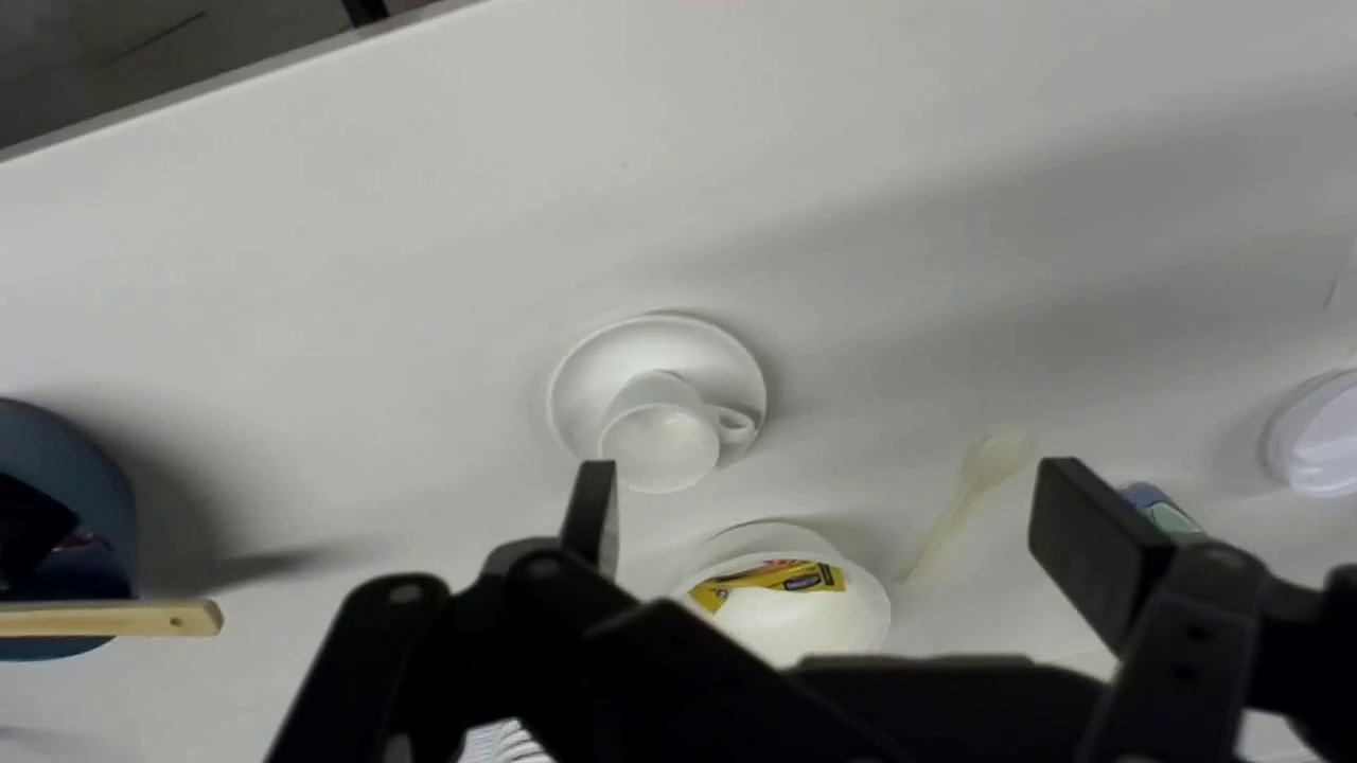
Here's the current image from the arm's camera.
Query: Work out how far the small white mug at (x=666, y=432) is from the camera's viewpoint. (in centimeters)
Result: Looks like 42.3 cm.
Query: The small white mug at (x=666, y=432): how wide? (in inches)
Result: Somewhere near 2.6 in.
